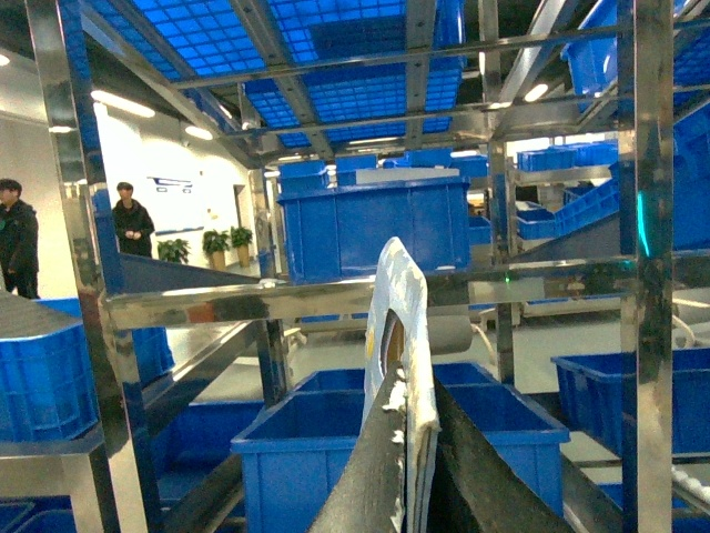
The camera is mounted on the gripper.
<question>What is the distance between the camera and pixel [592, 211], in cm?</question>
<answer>94.4 centimeters</answer>
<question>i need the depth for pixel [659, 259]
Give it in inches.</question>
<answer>18.9 inches</answer>
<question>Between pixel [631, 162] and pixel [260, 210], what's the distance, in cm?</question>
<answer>94.4 centimeters</answer>
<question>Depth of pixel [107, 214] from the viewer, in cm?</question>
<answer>56.1 centimeters</answer>
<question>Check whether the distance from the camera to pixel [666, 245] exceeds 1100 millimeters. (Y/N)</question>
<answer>N</answer>
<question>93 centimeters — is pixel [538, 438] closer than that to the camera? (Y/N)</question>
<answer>Y</answer>
